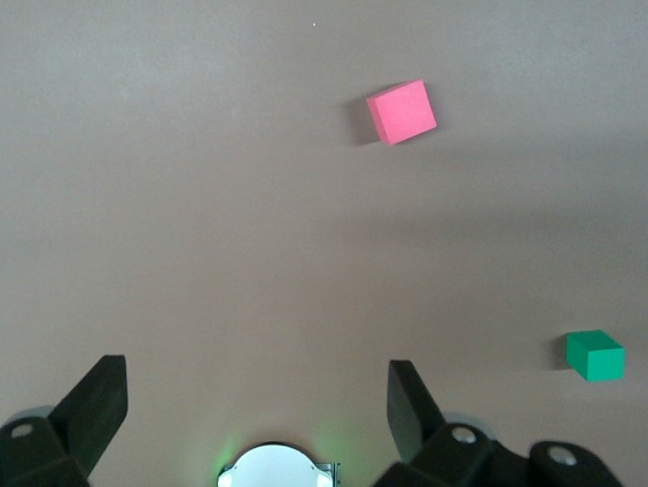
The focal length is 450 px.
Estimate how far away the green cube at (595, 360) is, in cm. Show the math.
True size ≈ 7.0 cm
Opposite edges: (595, 331), (595, 380)
Size in pixels = 380 - 331 = 49 px
Distance from the camera = focal length × true size / size in pixels = 450 × 7.0 / 49 = 64.3 cm
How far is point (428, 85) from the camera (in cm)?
57.3
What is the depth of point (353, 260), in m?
0.636
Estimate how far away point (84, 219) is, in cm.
63.1
